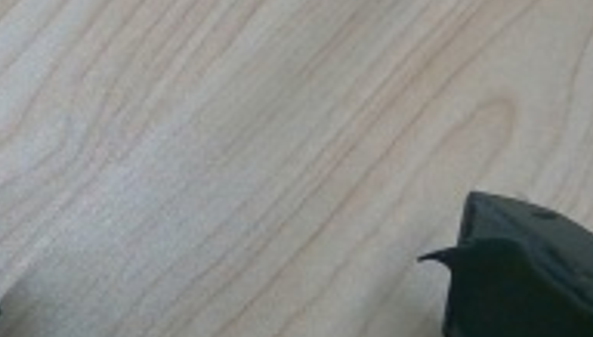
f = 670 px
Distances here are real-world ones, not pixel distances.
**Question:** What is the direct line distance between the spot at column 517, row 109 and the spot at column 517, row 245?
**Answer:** Best guess: 5.7 centimetres.

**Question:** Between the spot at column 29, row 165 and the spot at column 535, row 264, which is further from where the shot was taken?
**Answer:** The spot at column 29, row 165.

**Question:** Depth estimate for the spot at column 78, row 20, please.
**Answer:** 12.9 centimetres.

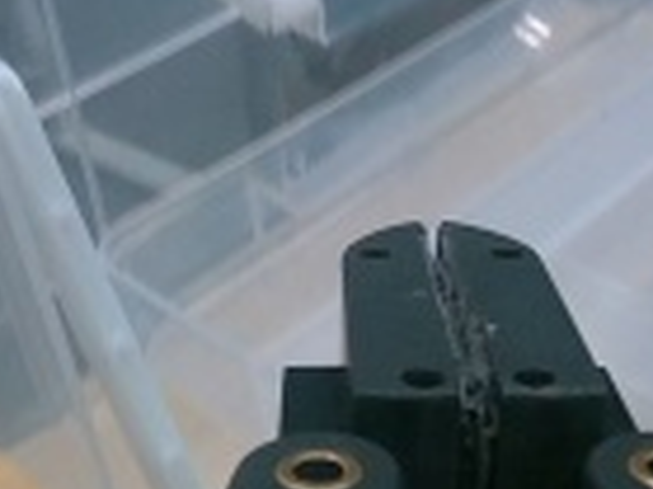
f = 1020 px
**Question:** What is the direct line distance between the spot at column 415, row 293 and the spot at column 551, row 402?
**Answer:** Best guess: 2.7 centimetres.

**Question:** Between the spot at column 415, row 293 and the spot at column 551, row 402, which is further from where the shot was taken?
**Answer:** The spot at column 415, row 293.

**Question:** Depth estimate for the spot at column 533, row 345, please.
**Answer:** 9.4 centimetres.

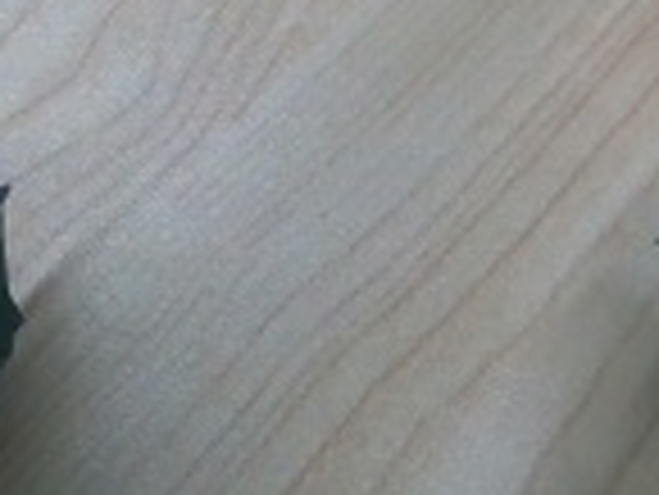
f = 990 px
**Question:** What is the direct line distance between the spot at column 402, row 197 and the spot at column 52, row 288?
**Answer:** Best guess: 4.0 centimetres.

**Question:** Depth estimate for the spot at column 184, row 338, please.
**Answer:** 10.3 centimetres.

